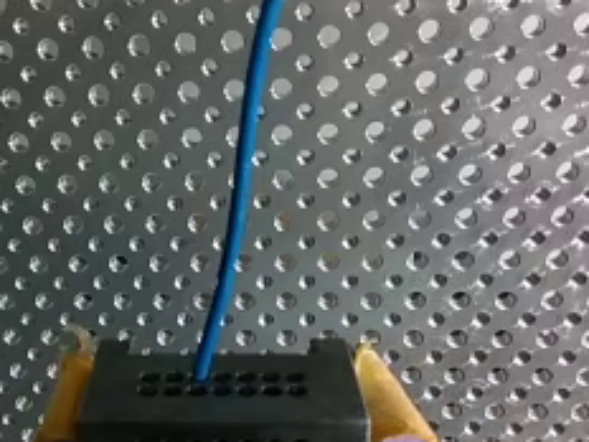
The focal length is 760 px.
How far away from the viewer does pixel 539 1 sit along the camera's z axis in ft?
1.053

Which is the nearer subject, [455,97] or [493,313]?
[455,97]

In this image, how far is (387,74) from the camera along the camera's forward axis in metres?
0.331

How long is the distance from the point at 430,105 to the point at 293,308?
0.112 metres

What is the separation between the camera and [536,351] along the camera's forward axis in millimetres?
374

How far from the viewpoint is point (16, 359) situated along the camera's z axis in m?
0.379

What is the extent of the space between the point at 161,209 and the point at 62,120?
0.060 meters

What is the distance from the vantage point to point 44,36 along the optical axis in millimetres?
325

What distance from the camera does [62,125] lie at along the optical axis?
1.110 ft

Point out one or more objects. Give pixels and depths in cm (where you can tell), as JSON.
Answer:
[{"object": "connector", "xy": [222, 407], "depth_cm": 10.7}, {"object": "blue cable", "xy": [239, 176]}]

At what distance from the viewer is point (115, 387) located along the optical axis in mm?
112

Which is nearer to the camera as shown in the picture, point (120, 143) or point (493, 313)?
point (120, 143)

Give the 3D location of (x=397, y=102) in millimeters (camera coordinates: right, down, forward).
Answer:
(43, -50, 337)

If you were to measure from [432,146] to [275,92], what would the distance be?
0.071 metres

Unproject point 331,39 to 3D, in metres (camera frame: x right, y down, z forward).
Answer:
(0.015, -0.075, 0.326)

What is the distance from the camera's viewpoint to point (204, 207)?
0.351m

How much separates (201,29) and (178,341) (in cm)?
15.0

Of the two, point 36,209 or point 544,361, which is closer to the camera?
point 36,209
